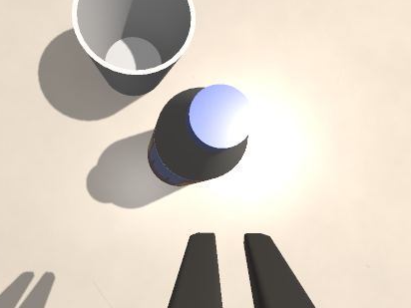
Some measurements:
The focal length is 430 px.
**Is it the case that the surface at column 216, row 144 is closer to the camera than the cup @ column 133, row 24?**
yes

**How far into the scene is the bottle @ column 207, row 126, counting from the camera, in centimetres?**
~19.3cm

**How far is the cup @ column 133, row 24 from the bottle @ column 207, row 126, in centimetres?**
~18.1cm

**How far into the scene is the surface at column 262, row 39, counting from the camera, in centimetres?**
~38.3cm

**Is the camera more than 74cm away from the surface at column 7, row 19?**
no

